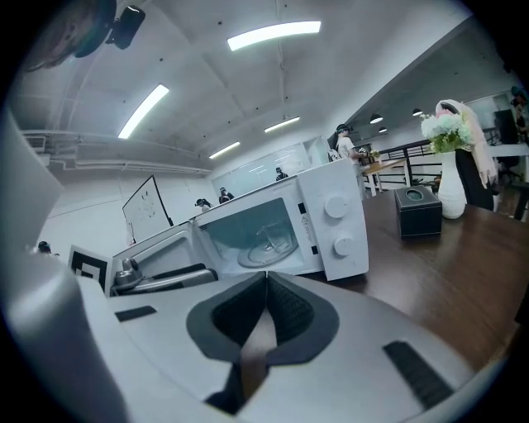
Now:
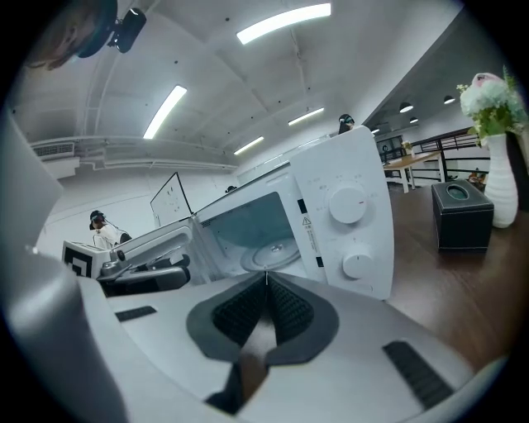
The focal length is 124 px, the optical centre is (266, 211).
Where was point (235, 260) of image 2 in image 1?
[231, 261]
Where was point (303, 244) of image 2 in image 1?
[302, 237]
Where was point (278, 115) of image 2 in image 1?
[255, 121]
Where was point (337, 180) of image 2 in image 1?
[329, 190]
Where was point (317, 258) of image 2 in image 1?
[312, 247]
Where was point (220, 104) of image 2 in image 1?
[199, 107]
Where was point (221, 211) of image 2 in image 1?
[227, 214]
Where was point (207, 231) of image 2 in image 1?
[204, 234]
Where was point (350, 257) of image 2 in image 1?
[339, 240]
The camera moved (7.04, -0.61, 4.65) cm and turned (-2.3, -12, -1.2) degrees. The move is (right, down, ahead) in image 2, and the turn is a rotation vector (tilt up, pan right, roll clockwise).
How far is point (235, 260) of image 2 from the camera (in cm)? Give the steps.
Match in image 1: (231, 261)
Lens distortion: small
Without the rotation = (231, 261) rotated by (2.3, 12, 1.2) degrees = (257, 253)
Shift in x = 257 - 235 = 22 px
Pixels from centre = 257 - 266 = -9 px
Depth = (focal length * move right - pixels from centre * move ahead) / shift = (124 * 7.04 - (-9) * 4.65) / 22 = (872.96 - (-41.85)) / 22 = 914.81 / 22 = 41.6 cm
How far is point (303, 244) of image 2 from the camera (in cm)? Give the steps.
Match in image 1: (302, 237)
Lens distortion: small
Without the rotation = (302, 237) rotated by (2.3, 12, 1.2) degrees = (331, 235)
Shift in x = 331 - 303 = 28 px
Pixels from centre = 331 - 266 = 65 px
Depth = (focal length * move right - pixels from centre * move ahead) / shift = (124 * 7.04 - 65 * 4.65) / 28 = (872.96 - 302.25) / 28 = 570.71 / 28 = 20.4 cm
